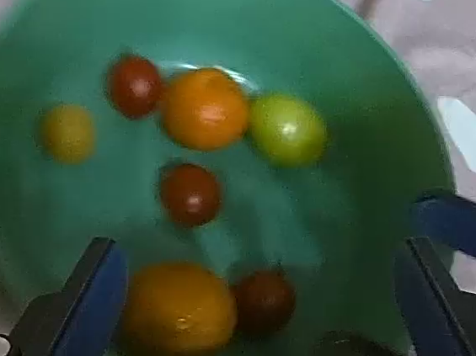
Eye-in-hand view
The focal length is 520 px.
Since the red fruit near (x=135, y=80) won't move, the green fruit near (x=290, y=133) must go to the left in the image to meet it.
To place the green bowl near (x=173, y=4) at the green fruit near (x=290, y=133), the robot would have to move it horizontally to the right in the image.
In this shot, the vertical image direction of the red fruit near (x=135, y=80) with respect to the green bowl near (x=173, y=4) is down.
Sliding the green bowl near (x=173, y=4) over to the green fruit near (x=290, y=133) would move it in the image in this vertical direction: down.
